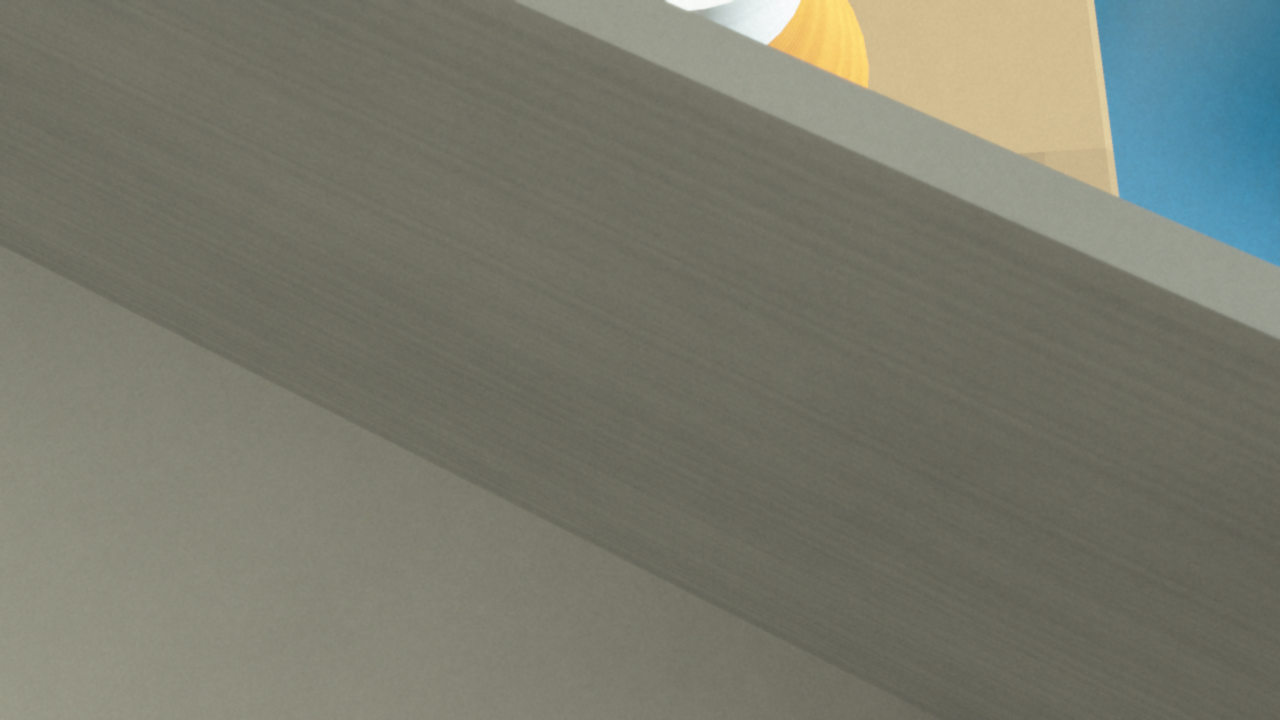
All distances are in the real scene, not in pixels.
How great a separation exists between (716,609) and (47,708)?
0.364ft

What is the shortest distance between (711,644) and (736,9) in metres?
0.127

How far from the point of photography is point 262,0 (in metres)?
0.121

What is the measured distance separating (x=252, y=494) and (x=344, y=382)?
0.121 feet

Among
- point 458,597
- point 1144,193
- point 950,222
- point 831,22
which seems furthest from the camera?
point 1144,193

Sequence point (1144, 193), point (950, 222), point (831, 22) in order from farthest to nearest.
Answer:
1. point (1144, 193)
2. point (831, 22)
3. point (950, 222)

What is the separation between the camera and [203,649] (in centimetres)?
25.4

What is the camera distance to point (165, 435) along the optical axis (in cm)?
26.6

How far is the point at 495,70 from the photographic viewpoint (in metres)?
0.112

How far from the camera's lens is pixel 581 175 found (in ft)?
0.399

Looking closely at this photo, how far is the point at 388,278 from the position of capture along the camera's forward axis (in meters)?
0.175

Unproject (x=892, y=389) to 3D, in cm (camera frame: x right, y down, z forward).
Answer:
(2.1, 0.2, 13.0)

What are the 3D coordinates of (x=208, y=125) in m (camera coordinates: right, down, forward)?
(-0.044, -0.024, 0.156)

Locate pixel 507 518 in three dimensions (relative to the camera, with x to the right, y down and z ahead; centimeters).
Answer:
(-2.3, 2.7, 26.1)

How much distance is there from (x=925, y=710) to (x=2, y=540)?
157 millimetres

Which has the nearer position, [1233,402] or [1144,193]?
[1233,402]

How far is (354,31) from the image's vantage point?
118 millimetres

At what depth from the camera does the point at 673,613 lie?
0.255m

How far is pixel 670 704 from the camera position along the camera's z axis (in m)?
0.250

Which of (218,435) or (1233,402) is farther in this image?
(218,435)

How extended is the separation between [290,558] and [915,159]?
7.28 inches

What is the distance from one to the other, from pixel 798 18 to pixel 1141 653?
79mm
